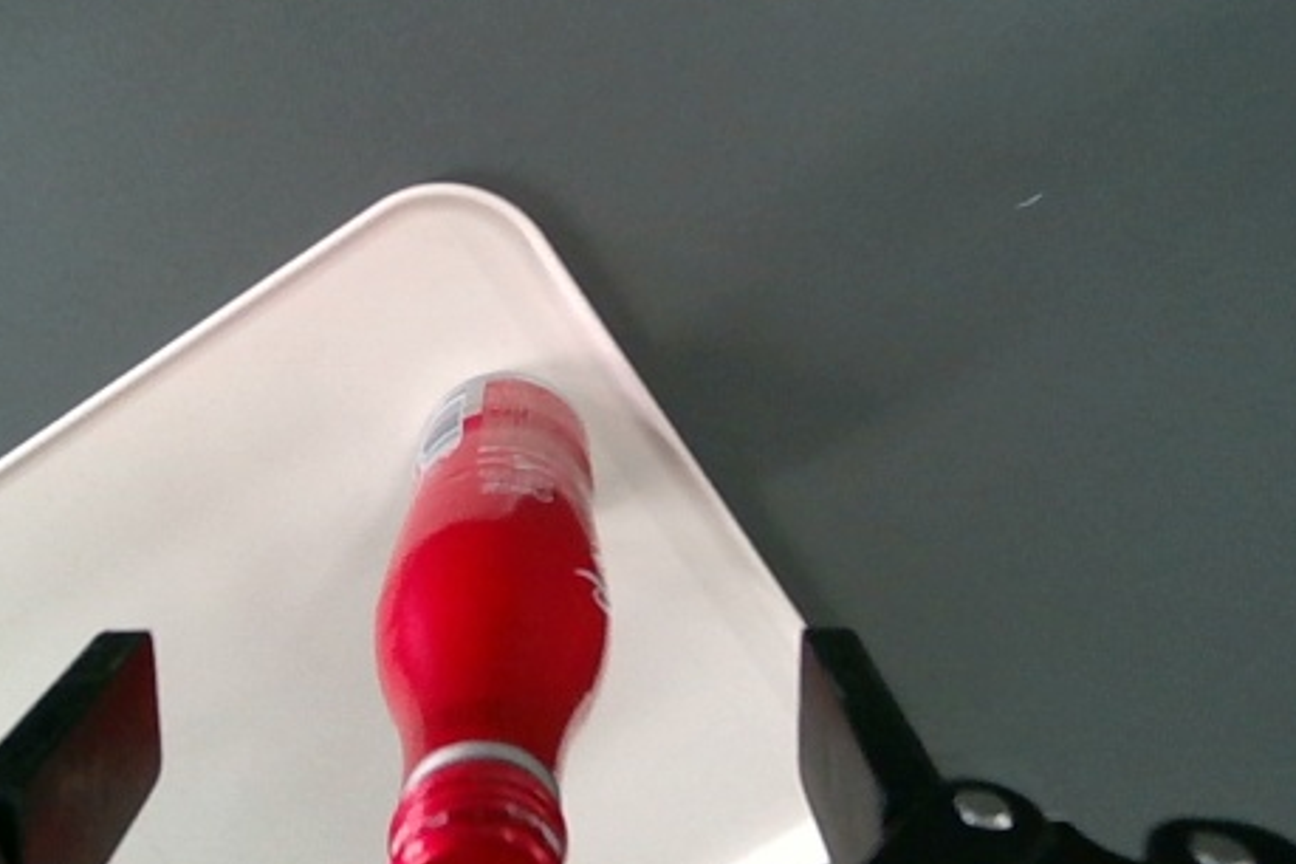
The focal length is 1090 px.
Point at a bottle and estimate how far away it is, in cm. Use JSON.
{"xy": [495, 614], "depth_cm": 21.2}
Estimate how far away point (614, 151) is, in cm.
32.5
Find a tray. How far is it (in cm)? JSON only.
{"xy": [218, 501], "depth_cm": 34.2}
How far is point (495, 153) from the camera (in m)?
0.324
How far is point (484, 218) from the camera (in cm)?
32.6
